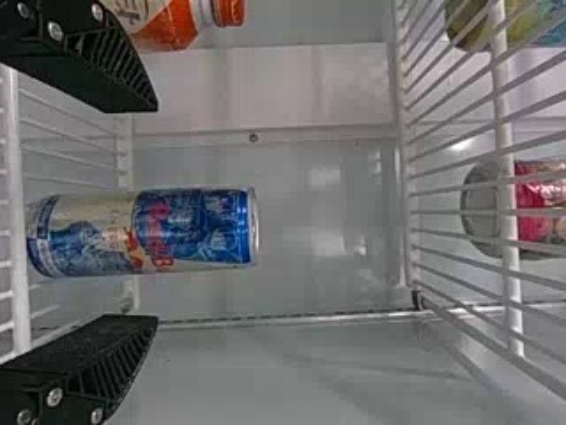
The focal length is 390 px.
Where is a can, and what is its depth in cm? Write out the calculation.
Pixel: (163, 231)
Endpoints: (26, 238), (256, 226)
Apparent span = √((256 - 26)² + (238 - 226)²) = 230 px
True span ≈ 13.3 cm
Distance = focal length · true span / apparent span = 390 · 13.3 / 230 = 22.6 cm
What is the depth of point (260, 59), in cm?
38.7
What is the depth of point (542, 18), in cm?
22.8
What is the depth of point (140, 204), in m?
0.225
